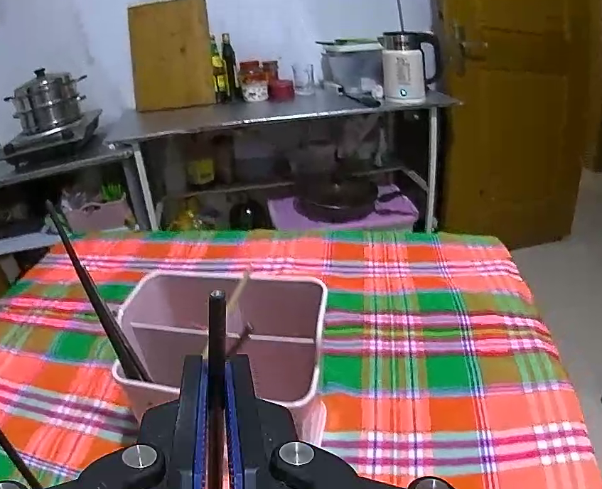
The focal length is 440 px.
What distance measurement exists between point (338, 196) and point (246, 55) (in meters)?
0.668

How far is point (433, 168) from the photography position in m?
1.521

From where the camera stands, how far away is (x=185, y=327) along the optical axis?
1.189 ft

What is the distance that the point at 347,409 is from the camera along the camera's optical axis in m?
0.381

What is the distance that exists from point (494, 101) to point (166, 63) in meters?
1.278

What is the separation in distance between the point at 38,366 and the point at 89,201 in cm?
103.2

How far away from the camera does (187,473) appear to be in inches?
2.83

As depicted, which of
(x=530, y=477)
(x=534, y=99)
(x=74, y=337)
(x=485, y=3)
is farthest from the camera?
(x=534, y=99)

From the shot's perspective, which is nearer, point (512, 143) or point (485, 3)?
point (485, 3)

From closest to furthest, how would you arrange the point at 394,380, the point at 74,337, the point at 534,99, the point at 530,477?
1. the point at 530,477
2. the point at 394,380
3. the point at 74,337
4. the point at 534,99

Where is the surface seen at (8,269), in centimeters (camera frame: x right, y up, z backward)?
(-116.6, -9.4, -147.5)

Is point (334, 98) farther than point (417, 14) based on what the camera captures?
No

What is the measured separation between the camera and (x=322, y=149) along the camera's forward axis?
1719 mm

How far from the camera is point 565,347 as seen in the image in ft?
4.424

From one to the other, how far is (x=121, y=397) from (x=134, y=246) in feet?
1.110

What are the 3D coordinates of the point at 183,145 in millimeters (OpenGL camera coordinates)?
(-441, 384, -1611)

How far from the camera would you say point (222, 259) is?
0.632 m

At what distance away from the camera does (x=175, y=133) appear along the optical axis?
1271 millimetres

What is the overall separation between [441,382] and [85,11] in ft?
5.705

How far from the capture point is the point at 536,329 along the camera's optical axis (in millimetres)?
443

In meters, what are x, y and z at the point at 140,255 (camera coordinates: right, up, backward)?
(-0.250, -0.017, -0.654)

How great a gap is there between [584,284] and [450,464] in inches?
68.70

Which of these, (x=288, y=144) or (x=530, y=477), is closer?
(x=530, y=477)
